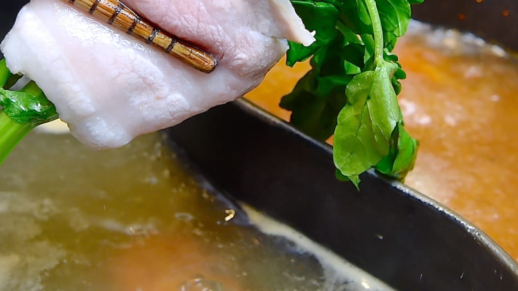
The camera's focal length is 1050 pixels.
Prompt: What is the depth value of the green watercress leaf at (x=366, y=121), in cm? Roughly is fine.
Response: approximately 22 cm

